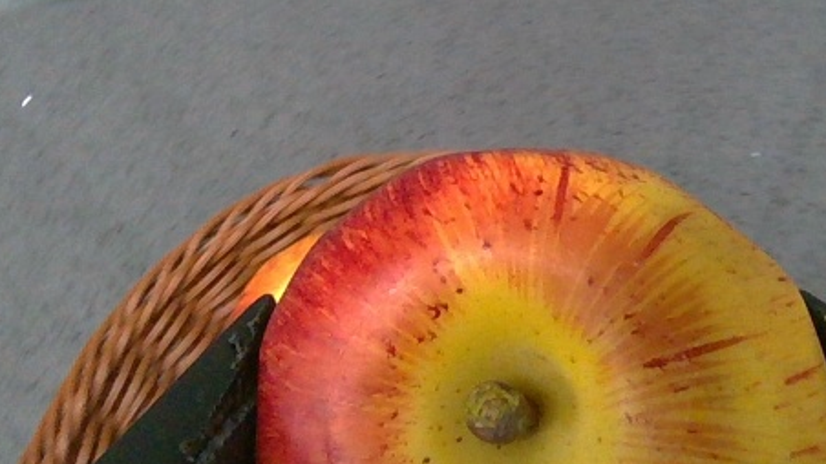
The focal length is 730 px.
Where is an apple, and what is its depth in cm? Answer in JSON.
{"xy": [547, 382], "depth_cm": 7.5}
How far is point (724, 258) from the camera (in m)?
0.08
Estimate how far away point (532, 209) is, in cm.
7.9
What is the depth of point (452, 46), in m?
0.40
